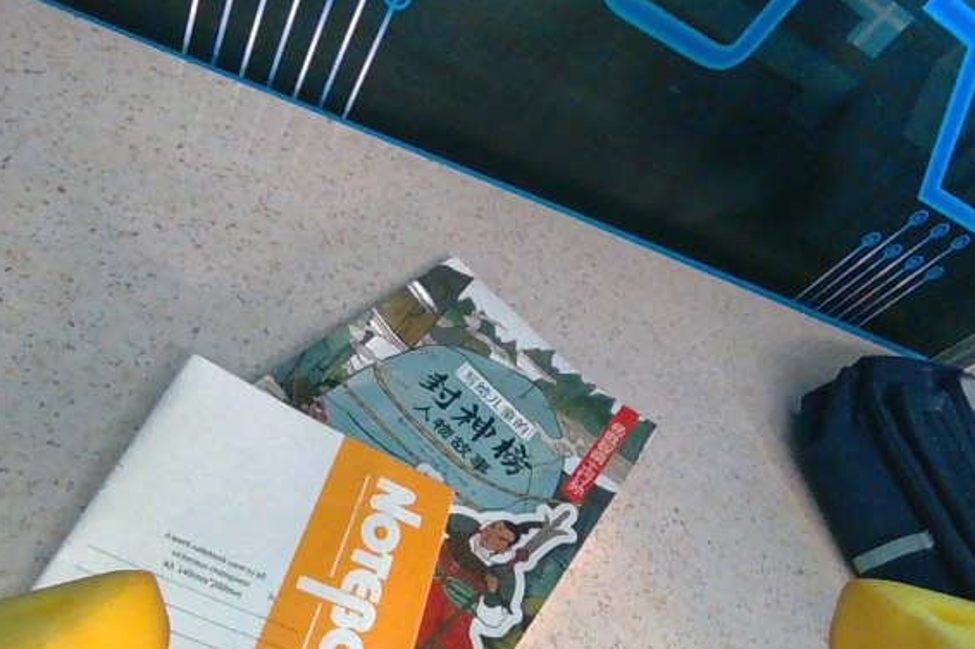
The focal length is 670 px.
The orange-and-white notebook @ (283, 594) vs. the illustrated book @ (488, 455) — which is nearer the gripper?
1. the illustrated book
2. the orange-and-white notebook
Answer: 2
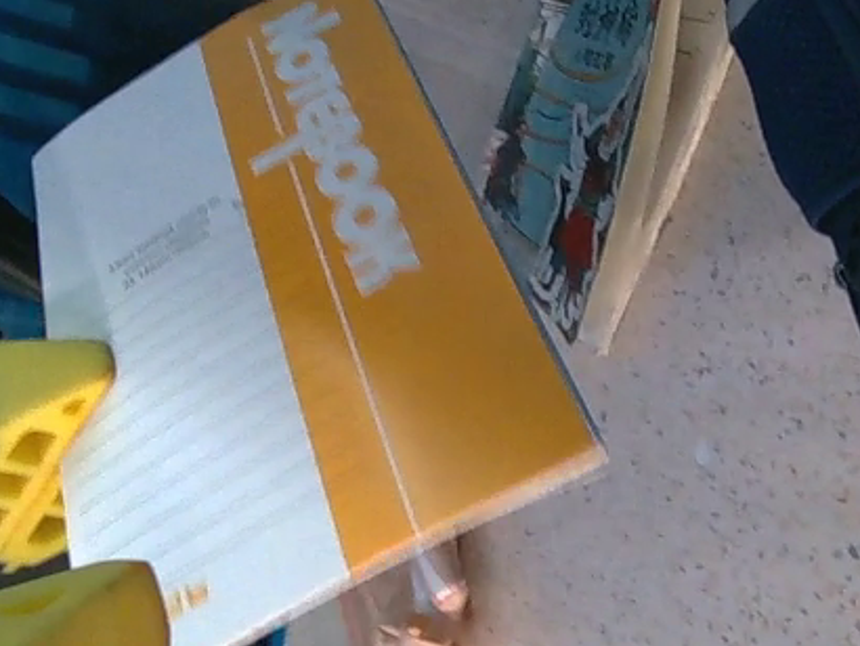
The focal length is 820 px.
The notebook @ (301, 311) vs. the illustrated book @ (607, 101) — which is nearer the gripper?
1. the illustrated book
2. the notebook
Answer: 2
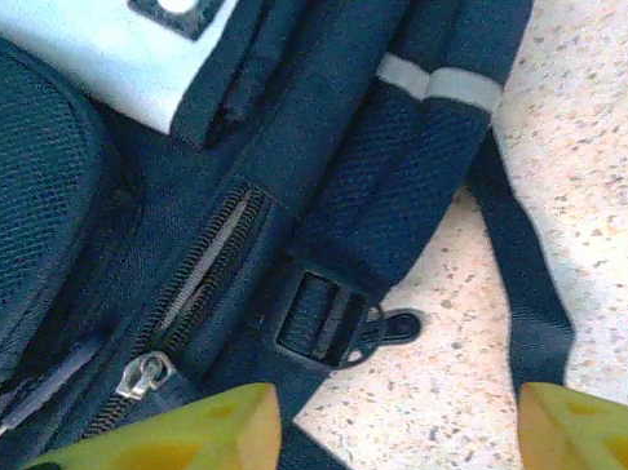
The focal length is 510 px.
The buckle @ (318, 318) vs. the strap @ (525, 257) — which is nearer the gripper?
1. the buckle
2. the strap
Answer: 1
